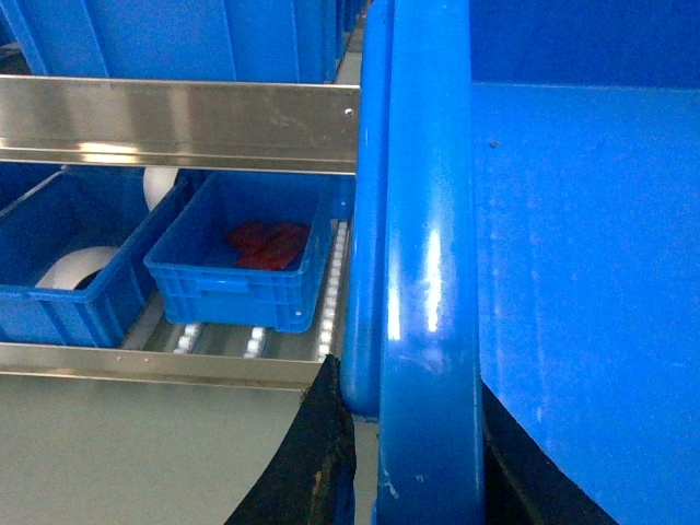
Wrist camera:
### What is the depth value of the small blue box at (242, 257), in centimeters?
101.3 cm.

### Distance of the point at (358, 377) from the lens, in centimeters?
7.9 cm.

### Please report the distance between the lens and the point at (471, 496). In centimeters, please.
6.3 cm.

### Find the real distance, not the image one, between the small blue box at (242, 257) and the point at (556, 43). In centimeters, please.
85.7 cm.

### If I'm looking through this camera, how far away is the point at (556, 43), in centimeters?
25.3 cm.

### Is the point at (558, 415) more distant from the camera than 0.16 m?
Yes.

